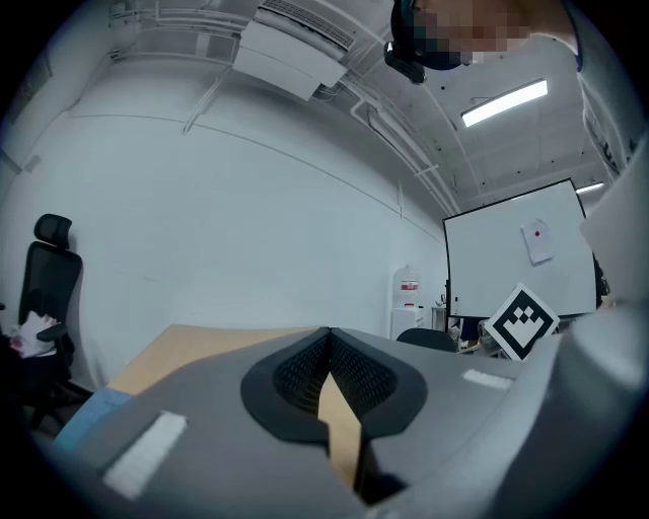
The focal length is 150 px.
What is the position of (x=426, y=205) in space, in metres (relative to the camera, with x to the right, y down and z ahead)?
(2.006, -1.032, 2.655)

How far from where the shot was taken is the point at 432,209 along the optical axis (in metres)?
2.856

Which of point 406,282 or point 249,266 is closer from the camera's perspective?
point 249,266

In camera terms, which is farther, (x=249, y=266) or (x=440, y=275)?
(x=440, y=275)

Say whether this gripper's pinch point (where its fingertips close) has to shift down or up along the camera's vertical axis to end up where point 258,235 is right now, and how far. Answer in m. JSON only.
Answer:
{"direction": "up", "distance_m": 0.188}

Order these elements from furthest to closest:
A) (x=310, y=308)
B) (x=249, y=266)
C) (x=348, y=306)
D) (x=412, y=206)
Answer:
1. (x=412, y=206)
2. (x=348, y=306)
3. (x=310, y=308)
4. (x=249, y=266)

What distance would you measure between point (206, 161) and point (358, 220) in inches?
52.58

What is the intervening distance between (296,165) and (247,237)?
72.4cm

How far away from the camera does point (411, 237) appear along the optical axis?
6.761 feet

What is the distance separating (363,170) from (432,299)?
2383 mm

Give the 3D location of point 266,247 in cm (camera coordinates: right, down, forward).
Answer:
(-38.5, -5.8, 94.5)

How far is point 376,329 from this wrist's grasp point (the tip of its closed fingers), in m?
1.575

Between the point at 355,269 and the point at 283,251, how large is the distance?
0.666m

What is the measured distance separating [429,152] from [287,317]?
265.7 cm

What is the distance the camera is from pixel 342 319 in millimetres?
1210

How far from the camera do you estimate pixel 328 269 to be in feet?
3.908

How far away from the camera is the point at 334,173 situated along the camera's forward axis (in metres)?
1.360

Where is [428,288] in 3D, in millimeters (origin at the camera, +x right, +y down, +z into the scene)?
(1708, 529, 2248)

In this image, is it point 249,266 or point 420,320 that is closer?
point 249,266

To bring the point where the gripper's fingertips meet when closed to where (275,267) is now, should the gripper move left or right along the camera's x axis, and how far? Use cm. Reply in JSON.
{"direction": "left", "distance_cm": 33.7}

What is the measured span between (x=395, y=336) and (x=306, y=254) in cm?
128.1

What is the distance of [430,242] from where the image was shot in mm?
2497

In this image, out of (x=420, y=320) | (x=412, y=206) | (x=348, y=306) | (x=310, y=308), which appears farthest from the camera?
(x=412, y=206)

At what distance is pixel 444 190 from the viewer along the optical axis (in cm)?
203.3

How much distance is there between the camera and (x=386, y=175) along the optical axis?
192.7cm

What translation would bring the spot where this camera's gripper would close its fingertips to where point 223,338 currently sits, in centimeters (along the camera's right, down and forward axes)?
(-49.9, 33.8, 49.3)

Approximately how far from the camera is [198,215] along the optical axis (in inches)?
28.57
